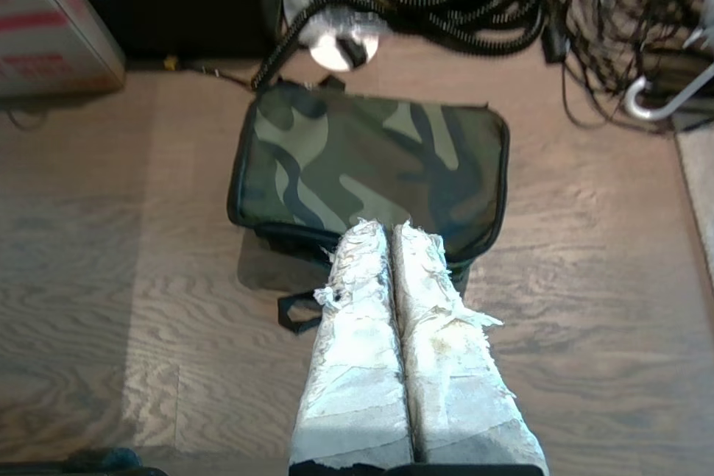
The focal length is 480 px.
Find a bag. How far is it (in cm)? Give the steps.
Location: (350, 157)
Edges: (238, 152), (504, 204)
Size in the image = √((504 − 238)² + (204 − 152)²) = 271 px
Physical size ≈ 30.9 cm
Distance from the camera = focal length × physical size ÷ size in the image = 480 × 30.9 ÷ 271 = 54.7 cm
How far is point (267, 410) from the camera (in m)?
0.65
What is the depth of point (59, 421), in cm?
65.7
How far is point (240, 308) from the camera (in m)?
0.69
